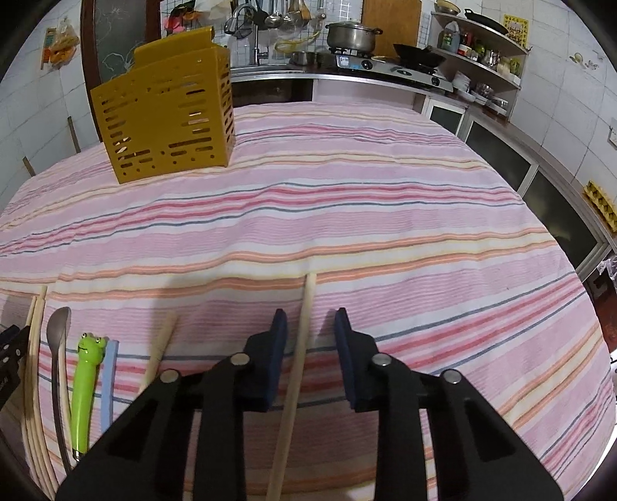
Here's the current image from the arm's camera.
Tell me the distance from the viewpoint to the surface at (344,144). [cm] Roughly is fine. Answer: 26
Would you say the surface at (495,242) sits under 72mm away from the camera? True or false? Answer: false
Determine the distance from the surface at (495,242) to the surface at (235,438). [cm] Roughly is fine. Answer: 23
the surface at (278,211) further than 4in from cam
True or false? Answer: true
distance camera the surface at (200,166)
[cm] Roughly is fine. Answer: 23
